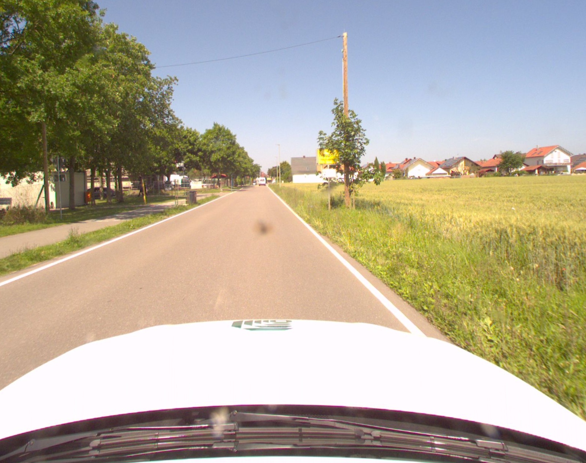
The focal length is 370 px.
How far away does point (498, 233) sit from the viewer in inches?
276

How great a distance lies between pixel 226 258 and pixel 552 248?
5.30m

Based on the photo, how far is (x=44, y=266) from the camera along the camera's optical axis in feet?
21.8

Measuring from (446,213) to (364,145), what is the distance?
619cm

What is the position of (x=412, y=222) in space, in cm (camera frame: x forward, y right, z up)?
(1023, 310, 28)

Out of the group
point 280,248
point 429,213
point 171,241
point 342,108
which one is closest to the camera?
point 280,248

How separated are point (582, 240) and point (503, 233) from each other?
153 centimetres

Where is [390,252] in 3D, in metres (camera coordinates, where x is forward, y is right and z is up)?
(7.37, 1.81, -0.36)

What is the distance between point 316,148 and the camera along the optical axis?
591 inches

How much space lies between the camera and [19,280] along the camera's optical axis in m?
5.74

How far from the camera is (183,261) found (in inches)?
280

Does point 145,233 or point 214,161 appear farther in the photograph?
point 214,161

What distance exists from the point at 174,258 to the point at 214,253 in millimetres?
912

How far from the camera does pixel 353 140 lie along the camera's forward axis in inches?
583

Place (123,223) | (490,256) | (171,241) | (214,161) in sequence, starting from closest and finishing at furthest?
(490,256) < (171,241) < (123,223) < (214,161)

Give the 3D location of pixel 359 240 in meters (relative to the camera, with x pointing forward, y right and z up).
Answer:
(9.01, 1.51, -0.17)

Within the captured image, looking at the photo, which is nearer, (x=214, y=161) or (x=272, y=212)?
(x=272, y=212)

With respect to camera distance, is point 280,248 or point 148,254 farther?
point 280,248

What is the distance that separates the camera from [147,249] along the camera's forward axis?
833cm

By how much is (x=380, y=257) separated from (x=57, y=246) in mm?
7320

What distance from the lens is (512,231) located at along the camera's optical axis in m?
7.01

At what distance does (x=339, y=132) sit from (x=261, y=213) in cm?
517

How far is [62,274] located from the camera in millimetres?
6043
